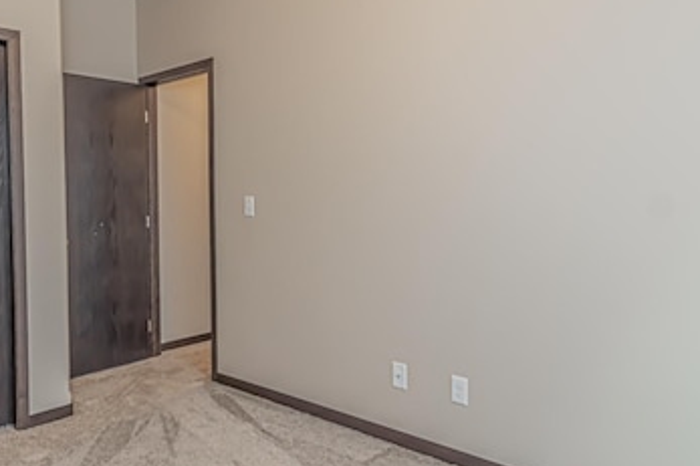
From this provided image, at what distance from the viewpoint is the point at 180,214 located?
4.51 m

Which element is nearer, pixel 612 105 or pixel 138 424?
pixel 612 105

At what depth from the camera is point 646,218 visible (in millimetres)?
2302

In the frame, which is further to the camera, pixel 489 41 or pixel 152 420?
pixel 152 420

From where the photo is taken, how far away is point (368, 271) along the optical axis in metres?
3.07

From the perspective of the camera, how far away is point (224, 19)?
360cm

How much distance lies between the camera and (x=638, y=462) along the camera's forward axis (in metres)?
2.37

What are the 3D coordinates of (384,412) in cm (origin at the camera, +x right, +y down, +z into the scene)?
(15, 87, 306)

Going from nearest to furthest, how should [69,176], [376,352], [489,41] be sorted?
[489,41]
[376,352]
[69,176]

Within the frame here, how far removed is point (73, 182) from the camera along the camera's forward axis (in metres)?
3.78

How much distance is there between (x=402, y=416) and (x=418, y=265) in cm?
74

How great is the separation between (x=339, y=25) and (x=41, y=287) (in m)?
2.10

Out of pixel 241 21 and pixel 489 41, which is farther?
pixel 241 21

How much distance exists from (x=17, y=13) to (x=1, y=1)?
94 millimetres

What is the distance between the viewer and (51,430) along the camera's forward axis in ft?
9.75

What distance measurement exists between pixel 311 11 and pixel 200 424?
226 centimetres

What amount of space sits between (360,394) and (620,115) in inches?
68.6

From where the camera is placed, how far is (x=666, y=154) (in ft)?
7.36

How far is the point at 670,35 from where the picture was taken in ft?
7.22

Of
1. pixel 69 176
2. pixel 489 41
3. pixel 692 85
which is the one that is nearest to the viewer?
pixel 692 85

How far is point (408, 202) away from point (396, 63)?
654 mm

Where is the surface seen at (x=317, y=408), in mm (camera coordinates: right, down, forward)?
(-191, 945, 3325)

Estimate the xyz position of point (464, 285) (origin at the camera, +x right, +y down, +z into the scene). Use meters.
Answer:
(0.48, 0.22, 2.74)
